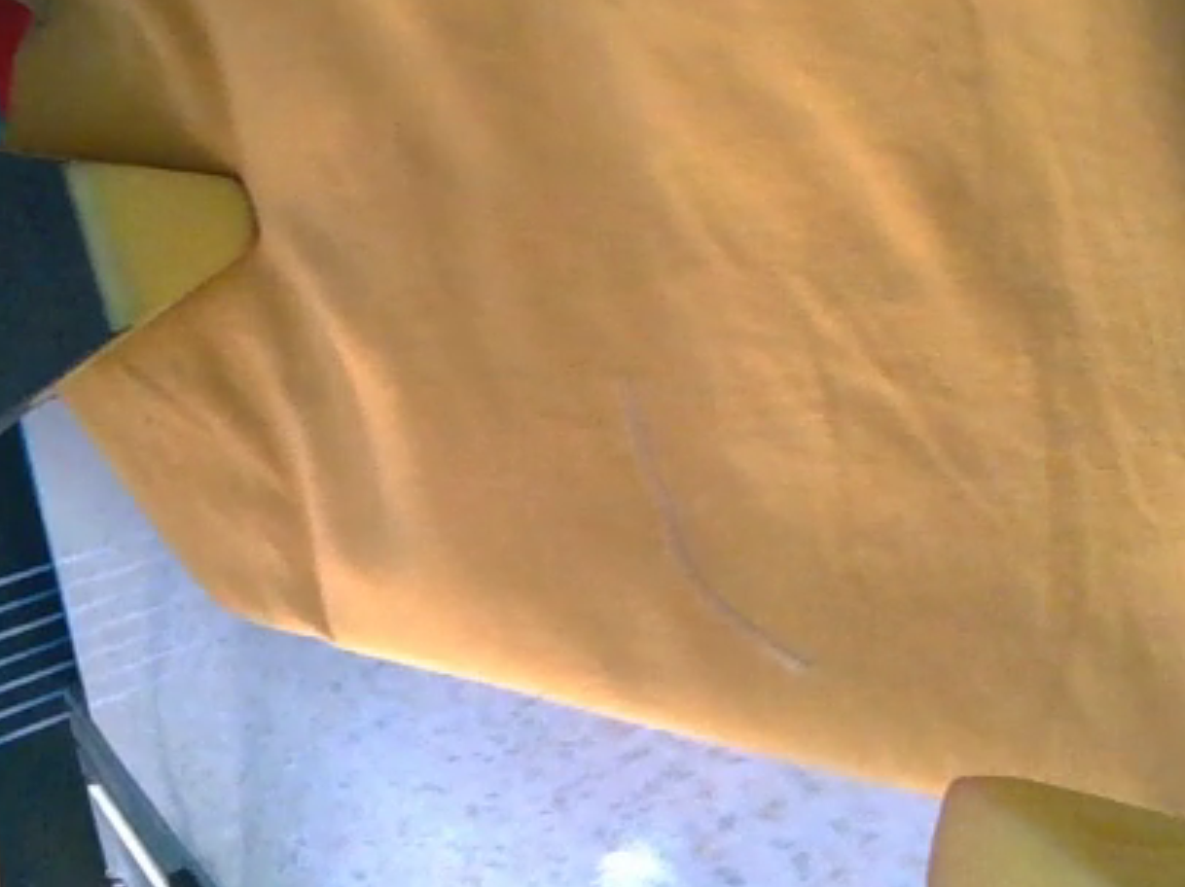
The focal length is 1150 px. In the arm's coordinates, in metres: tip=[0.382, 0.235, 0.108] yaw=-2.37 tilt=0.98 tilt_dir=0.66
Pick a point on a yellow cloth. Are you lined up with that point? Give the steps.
Yellow cloth: pixel (772, 322)
Going straight down, the gripper lands at: (1048, 549)
Gap right in the picture ≈ -0.041 m
Gap up in the picture ≈ 0.020 m
Picture right, in the arm's axes = (cos(yaw), sin(yaw)) = (cos(-2.37), sin(-2.37)) = (-0.717, -0.697)
Picture up, in the arm's axes = (-sin(yaw), cos(yaw)) = (0.697, -0.717)
Move = gap right × picture right + gap up × picture up = -0.041 × (-0.717, -0.697) + 0.020 × (0.697, -0.717) = (0.043, 0.014) m
Goal = tip + move = (0.382, 0.235) + (0.043, 0.014) = (0.425, 0.249) m
Distance to move = √(0.043² + 0.014²) = 0.045 m
Lined up (within 0.02 m)? 0.045 ≥ 0.02, so no
